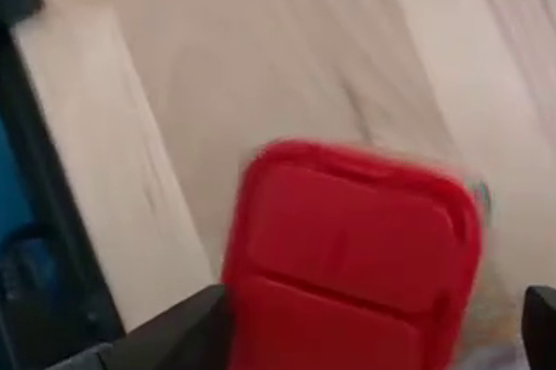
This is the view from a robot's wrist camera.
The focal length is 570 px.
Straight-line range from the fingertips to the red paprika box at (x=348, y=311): 8 mm.
